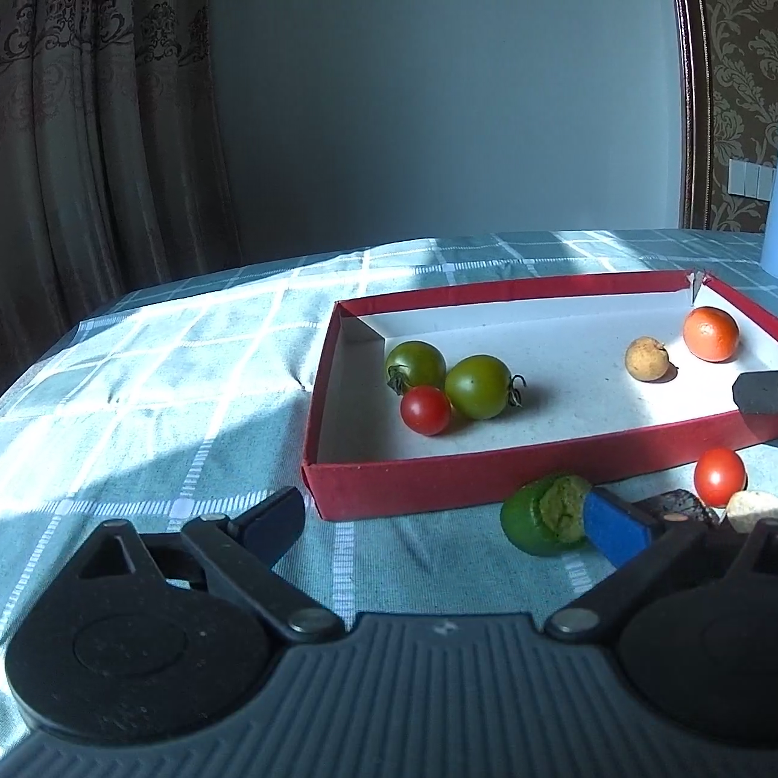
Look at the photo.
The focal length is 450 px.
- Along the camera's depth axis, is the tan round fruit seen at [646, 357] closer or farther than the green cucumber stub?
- Farther.
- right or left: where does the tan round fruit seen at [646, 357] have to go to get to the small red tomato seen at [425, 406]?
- Left.
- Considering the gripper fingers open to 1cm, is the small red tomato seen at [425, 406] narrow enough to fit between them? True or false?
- False.
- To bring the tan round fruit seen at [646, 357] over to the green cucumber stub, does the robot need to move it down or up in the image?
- Down.
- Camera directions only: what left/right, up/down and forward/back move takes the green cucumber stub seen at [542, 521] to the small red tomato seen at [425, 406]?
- Left 4.5cm; up 3.7cm; forward 7.3cm.
